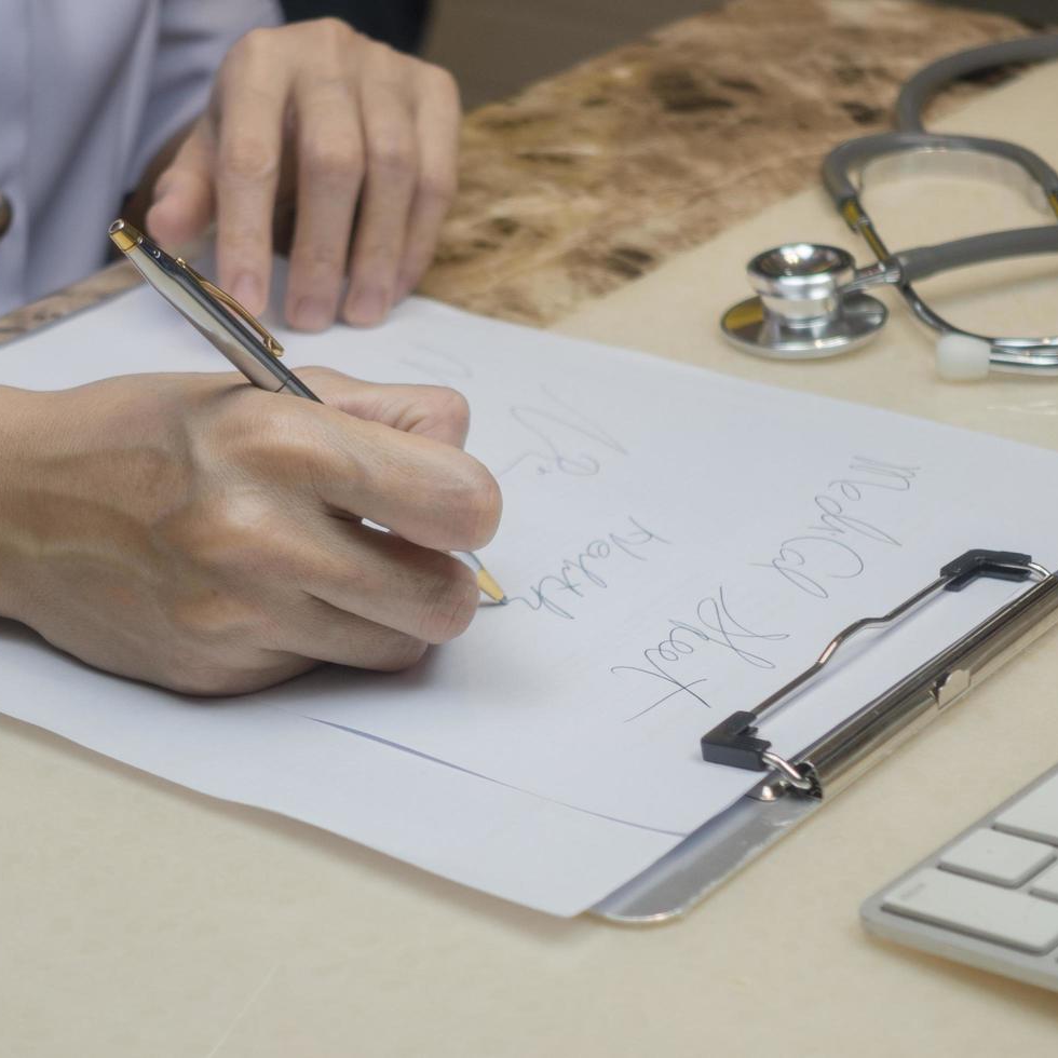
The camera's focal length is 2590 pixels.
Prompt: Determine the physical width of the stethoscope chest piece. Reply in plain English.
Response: The stethoscope chest piece: about 0.047m.

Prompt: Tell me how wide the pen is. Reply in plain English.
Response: Close to 0.011m.

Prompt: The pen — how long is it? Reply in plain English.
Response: Best guess, 0.119m.

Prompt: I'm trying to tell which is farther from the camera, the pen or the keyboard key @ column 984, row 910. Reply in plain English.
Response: That would be the pen.

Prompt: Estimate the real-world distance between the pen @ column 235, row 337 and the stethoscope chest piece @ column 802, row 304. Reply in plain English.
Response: My estimate is 0.223m.

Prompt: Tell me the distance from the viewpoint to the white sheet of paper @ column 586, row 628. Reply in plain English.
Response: 0.610m or so.

